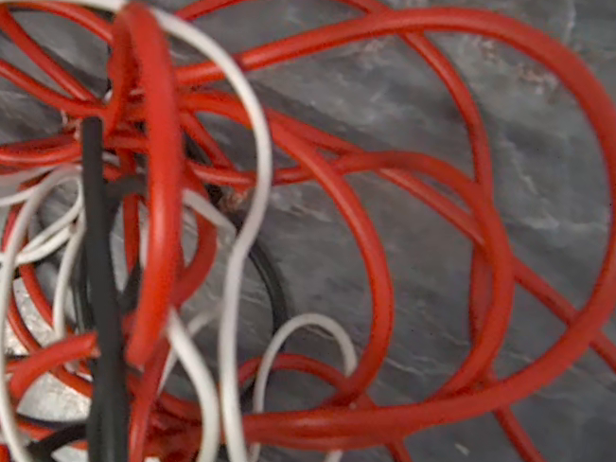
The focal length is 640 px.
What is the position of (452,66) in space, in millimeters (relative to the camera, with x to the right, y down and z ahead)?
(27, -31, 140)

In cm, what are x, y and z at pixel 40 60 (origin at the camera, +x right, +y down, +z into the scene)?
(-5.9, -3.6, 13.2)

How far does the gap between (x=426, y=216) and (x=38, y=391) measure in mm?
96

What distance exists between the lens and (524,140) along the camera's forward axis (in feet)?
0.469

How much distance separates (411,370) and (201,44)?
0.270 feet

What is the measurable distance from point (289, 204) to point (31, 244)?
0.189 feet

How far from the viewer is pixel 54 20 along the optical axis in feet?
0.460

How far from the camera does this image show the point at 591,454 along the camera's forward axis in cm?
14.5

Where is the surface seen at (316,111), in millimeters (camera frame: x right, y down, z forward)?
(0, -24, 142)

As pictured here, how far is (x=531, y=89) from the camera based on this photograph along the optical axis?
14.3cm

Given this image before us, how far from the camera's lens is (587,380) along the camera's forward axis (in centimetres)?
14.5

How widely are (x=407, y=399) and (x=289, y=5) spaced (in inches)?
3.28

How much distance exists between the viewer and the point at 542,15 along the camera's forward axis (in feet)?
0.467

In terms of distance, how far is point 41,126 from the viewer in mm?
141

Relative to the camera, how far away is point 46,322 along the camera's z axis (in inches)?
5.39

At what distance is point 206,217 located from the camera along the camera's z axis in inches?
5.09
